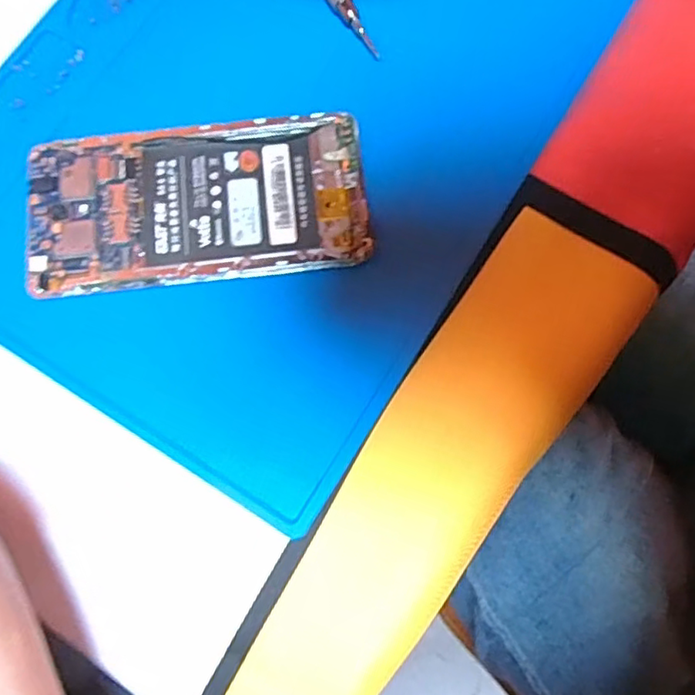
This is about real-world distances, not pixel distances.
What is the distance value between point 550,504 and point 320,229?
0.241 metres

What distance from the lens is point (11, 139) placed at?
26.4cm

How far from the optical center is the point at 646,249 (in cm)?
25.2

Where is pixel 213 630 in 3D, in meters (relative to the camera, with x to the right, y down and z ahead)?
(-0.052, 0.110, 0.231)

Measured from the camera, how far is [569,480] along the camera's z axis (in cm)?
37.9

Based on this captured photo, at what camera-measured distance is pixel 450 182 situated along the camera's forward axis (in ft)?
0.856

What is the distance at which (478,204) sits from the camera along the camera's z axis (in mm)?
259

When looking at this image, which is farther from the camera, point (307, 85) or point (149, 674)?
point (307, 85)

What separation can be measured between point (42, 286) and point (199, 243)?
0.218ft

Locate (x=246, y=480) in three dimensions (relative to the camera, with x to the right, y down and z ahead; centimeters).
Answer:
(-3.9, 5.2, 23.2)

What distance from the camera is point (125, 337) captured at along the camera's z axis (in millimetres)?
246

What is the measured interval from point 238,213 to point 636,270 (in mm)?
168

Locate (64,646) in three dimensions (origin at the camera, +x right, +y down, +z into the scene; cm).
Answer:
(-10.3, 10.9, 21.8)

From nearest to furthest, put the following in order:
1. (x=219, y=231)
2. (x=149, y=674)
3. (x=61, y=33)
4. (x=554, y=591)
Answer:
(x=149, y=674)
(x=219, y=231)
(x=61, y=33)
(x=554, y=591)

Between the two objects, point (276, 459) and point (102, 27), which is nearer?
point (276, 459)

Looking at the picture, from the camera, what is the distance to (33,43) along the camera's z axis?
0.906 feet

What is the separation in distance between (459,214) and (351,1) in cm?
11.1

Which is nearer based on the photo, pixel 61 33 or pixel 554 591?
pixel 61 33

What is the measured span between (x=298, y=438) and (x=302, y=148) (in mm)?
123

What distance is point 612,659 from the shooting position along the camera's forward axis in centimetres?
36.0

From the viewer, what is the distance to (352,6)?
0.889 feet

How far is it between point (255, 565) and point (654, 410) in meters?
0.314

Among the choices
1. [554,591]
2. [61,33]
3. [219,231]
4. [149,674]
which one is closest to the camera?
[149,674]
